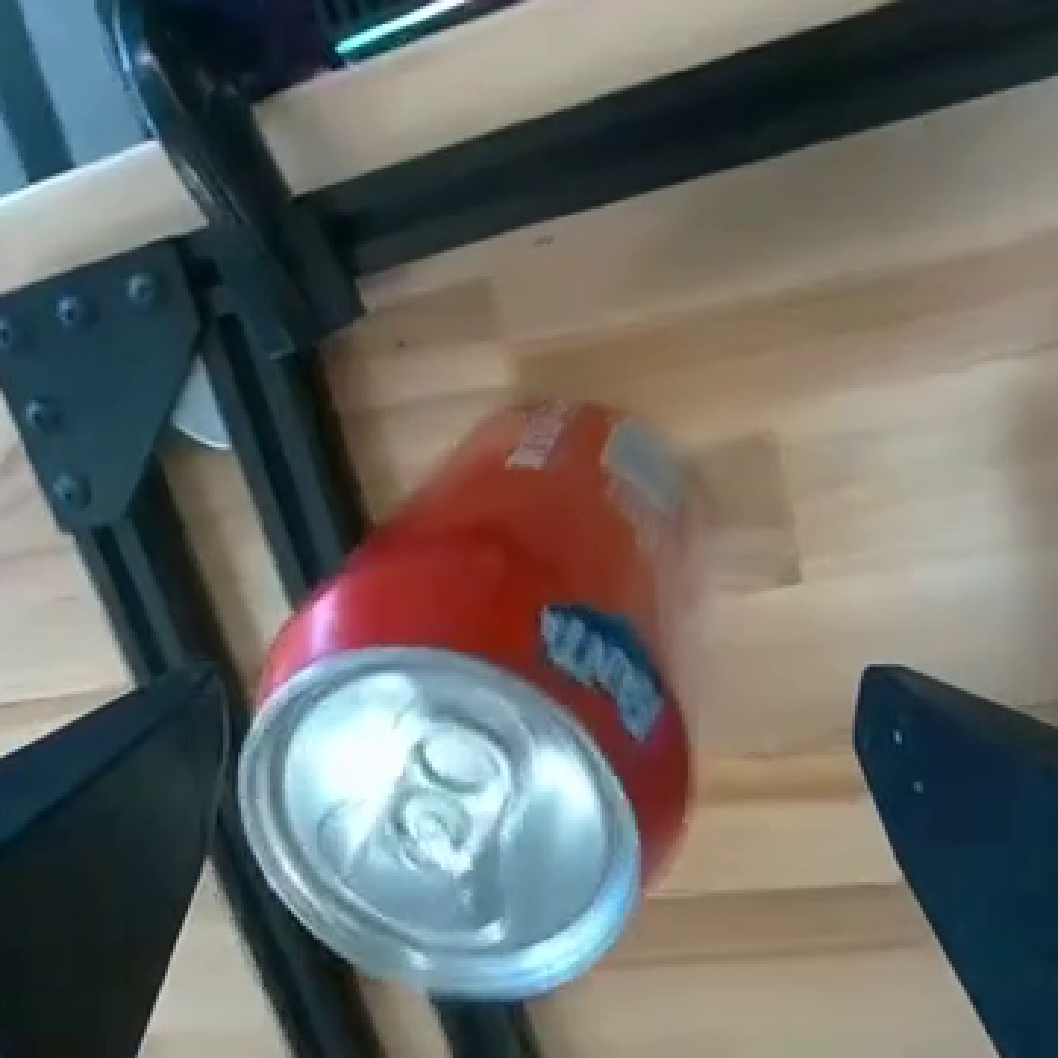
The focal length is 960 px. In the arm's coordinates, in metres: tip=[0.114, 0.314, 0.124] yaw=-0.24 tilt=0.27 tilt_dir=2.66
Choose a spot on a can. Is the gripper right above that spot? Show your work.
Can: at (468, 747)
Where the gripper would land: (558, 680)
Gap right in the image ~ -0.011 m
Gap up in the image ~ -0.010 m
Image right, in the arm's axes = (cos(yaw), sin(yaw)) = (cos(-0.24), sin(-0.24)) = (0.971, -0.238)
Image up, in the arm's axes = (-sin(yaw), cos(yaw)) = (0.238, 0.971)
Move = gap right * image right + gap up * image up = -0.011 * (0.971, -0.238) + (-0.010) * (0.238, 0.971) = (-0.013, -0.007) m
New position = tip + move = (0.114, 0.314) + (-0.013, -0.007) = (0.101, 0.307) m
Distance to move = sqrt((-0.013)**2 + (-0.007)**2) = 0.015 m
Lined up (within 0.02 m)? 0.015 < 0.02, so yes
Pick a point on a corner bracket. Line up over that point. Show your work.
Corner bracket: at (101, 383)
Where the gripper would land: (558, 680)
Gap right in the image ~ -0.127 m
Gap up in the image ~ 0.021 m
Image right, in the arm's axes = (cos(yaw), sin(yaw)) = (cos(-0.24), sin(-0.24)) = (0.971, -0.238)
Image up, in the arm's axes = (-sin(yaw), cos(yaw)) = (0.238, 0.971)
Move = gap right * image right + gap up * image up = -0.127 * (0.971, -0.238) + 0.021 * (0.238, 0.971) = (-0.118, 0.051) m
New position = tip + move = (0.114, 0.314) + (-0.118, 0.051) = (-0.004, 0.365) m
Distance to move = sqrt((-0.118)**2 + 0.051**2) = 0.129 m
Lined up before the move (within 0.02 m)? 0.129 >= 0.02, so no
